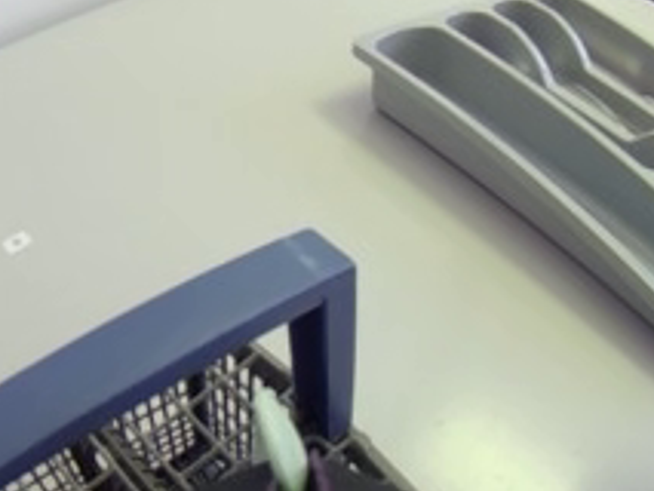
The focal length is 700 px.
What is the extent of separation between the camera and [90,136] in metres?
0.516

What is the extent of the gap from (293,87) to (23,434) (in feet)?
1.622

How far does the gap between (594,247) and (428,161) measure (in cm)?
15.1

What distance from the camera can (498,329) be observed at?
414 mm

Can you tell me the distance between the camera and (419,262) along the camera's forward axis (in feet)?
1.469

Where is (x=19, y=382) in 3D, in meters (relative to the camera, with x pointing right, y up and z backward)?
(-0.057, -0.025, -0.119)

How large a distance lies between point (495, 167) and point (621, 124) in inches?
7.32

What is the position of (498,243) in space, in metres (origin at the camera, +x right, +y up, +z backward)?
(0.118, 0.002, -0.467)

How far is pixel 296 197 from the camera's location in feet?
1.580

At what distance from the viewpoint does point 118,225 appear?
1.480 feet

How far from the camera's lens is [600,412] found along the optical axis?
37.7cm

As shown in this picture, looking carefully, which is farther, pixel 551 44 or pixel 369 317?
pixel 551 44

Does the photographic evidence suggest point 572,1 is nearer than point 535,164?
No

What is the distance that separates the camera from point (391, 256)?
45.0 centimetres

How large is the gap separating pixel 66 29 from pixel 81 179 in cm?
24.3

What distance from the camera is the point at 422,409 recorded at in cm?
37.1

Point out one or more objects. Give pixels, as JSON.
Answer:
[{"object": "slim utensil", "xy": [277, 446]}]

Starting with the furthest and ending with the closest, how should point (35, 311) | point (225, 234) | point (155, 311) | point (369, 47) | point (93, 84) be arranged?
point (93, 84), point (369, 47), point (225, 234), point (35, 311), point (155, 311)
